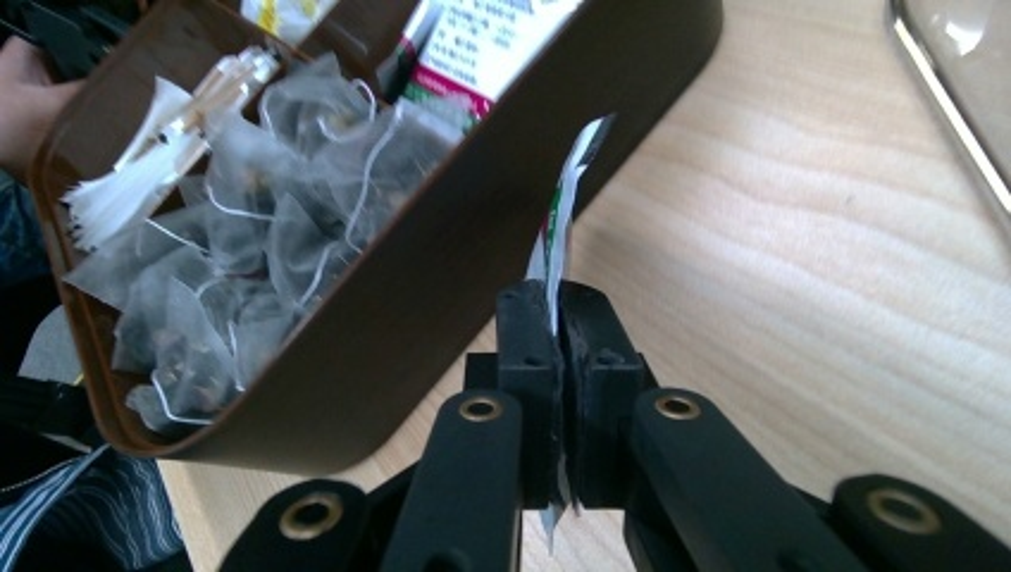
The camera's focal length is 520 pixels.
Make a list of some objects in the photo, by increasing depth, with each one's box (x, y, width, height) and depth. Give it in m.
tea bag: [229, 284, 67, 107]; 0.145 m
brown plastic box: [29, 0, 693, 474]; 0.148 m
tea bag: [150, 279, 86, 145]; 0.153 m
tea bag: [126, 384, 84, 55]; 0.155 m
tea bag: [310, 100, 150, 153]; 0.155 m
tea bag: [267, 195, 86, 115]; 0.160 m
tea bag: [196, 276, 97, 79]; 0.166 m
tea bag: [205, 112, 98, 162]; 0.175 m
tea bag: [112, 245, 103, 129]; 0.176 m
tea bag: [260, 52, 117, 105]; 0.178 m
tea bag: [64, 210, 143, 100]; 0.186 m

